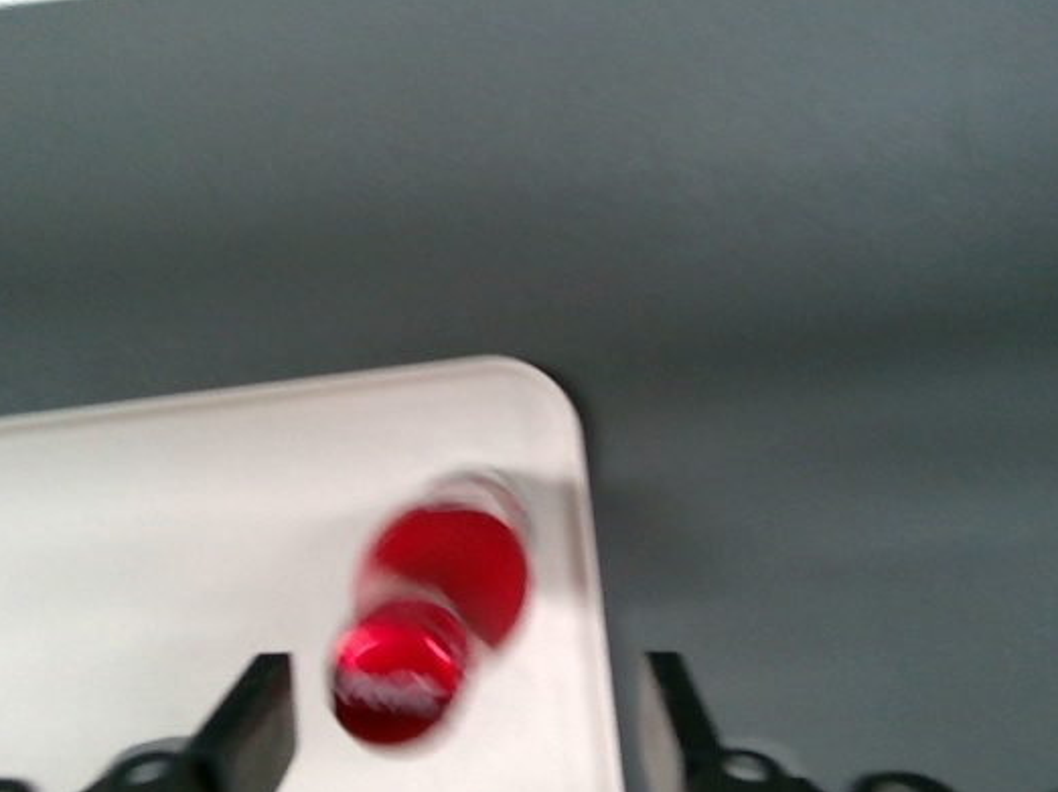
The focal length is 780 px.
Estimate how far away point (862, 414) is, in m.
0.33
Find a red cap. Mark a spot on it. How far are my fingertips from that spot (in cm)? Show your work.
Where the fingertips would meet: pixel (458, 682), depth ≈ 15.5 cm
Red cap: pixel (402, 657), depth ≈ 15.6 cm
Ahead = object depth - fingertip depth = 15.6 - 15.5 = 0.1 cm
Right of the fingertips ≈ -1.1 cm
Down from the fingertips ≈ -0.5 cm
Straight-line distance = √(ahead² + right² + down²) = √(0.1² + (-1.1)² + (-0.5)²) = 1.2 cm
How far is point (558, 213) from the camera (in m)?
0.33
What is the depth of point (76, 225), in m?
0.33
